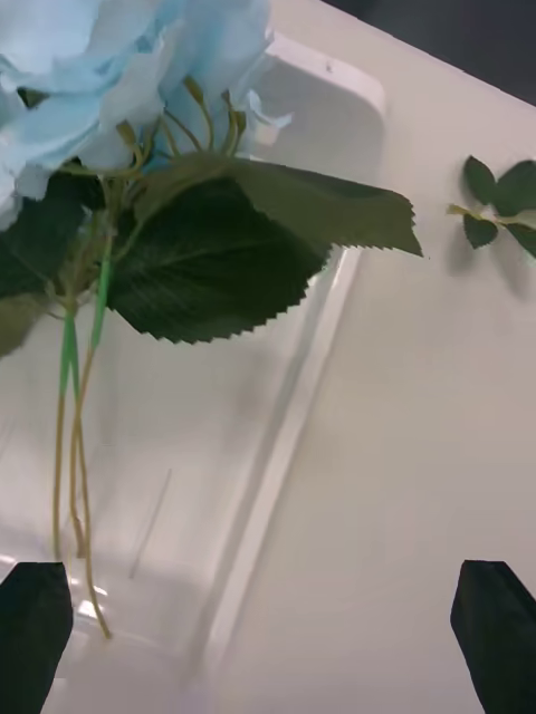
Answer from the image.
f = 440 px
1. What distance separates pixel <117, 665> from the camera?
About 28.1 cm from the camera.
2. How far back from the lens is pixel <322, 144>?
Somewhere near 25.8 cm.
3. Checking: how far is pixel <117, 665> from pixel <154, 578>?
Around 5.9 cm, point to point.
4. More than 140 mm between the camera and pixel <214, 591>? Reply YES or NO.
YES.
